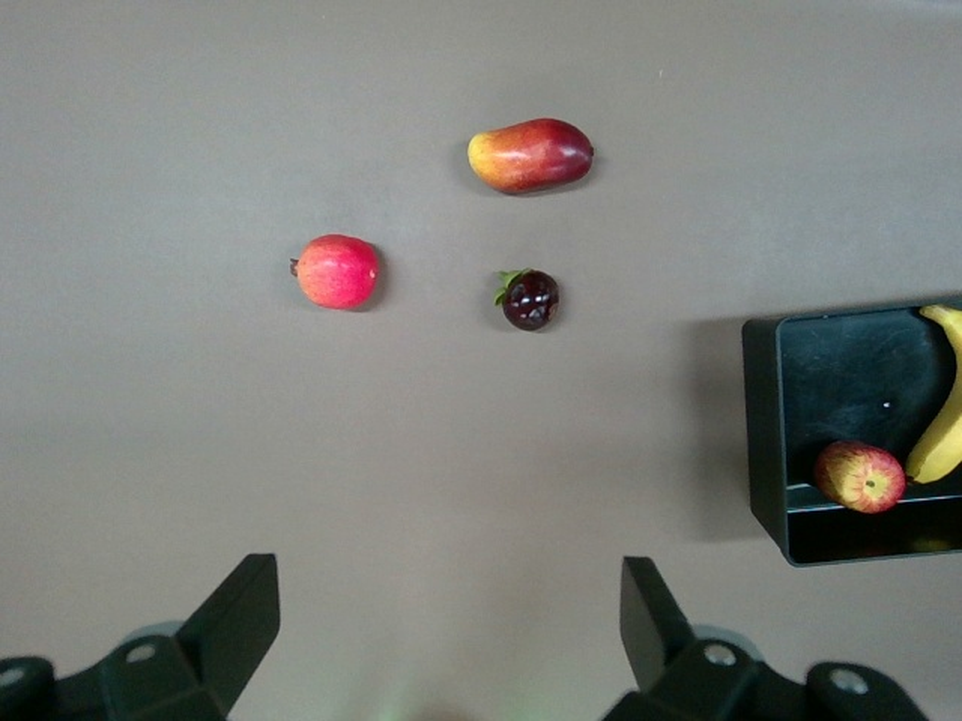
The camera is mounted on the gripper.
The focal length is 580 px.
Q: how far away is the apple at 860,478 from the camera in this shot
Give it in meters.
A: 0.575 m
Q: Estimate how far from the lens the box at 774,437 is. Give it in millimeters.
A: 553 mm
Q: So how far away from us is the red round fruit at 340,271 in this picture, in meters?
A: 0.566 m
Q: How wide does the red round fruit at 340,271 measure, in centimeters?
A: 8.7 cm
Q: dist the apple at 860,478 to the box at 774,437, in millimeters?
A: 109 mm
